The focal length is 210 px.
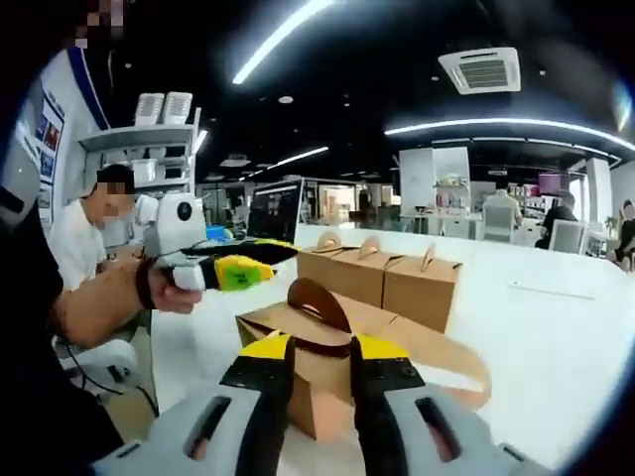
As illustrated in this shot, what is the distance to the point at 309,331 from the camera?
0.13m

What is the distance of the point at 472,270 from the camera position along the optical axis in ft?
1.49

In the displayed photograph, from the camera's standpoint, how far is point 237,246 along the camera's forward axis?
0.21m

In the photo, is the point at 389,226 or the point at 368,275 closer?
the point at 368,275

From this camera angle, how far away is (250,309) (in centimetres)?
32.8

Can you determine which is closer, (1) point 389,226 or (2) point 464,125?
(2) point 464,125

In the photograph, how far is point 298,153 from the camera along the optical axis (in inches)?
193.04

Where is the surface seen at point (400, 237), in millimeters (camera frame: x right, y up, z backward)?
(386, 10, -985)

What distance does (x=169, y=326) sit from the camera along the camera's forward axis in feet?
0.80

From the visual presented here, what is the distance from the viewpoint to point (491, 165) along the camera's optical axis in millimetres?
3915

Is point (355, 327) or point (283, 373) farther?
point (355, 327)

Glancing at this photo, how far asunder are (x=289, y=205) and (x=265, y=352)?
2.148 feet

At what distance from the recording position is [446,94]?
2.08 m

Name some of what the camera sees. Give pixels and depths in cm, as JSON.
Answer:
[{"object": "box", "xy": [327, 342], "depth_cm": 11.9}]

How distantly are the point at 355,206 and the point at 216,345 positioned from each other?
5.19 m

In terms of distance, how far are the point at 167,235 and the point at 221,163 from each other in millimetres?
5711

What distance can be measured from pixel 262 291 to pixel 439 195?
13.113 ft

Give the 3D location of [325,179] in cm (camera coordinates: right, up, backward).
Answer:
(9.4, 151.6, -517.7)
